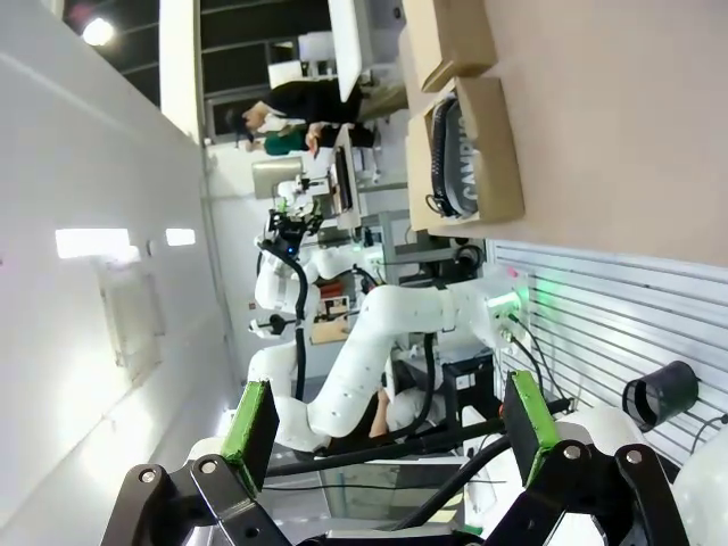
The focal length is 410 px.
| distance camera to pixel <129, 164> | 3.28 m. |
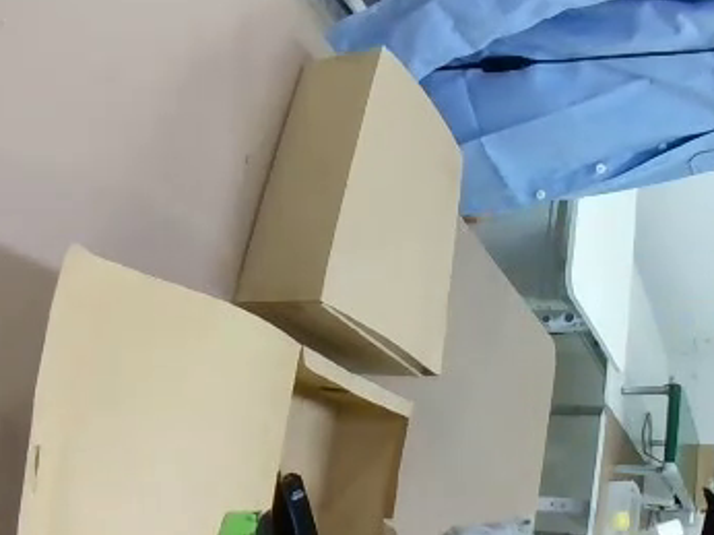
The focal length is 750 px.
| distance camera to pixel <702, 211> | 2.81 m. |
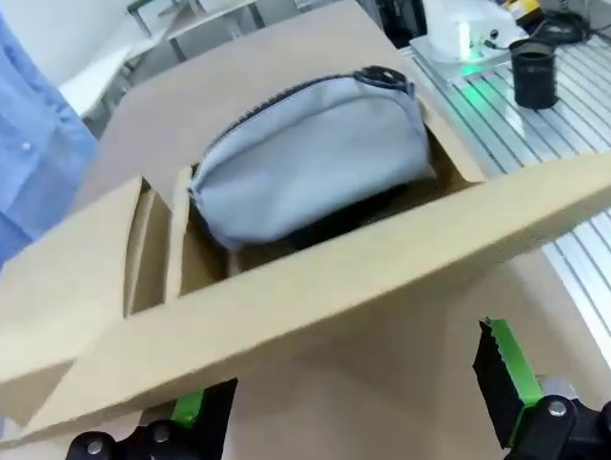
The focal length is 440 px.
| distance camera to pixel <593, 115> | 0.59 m. |
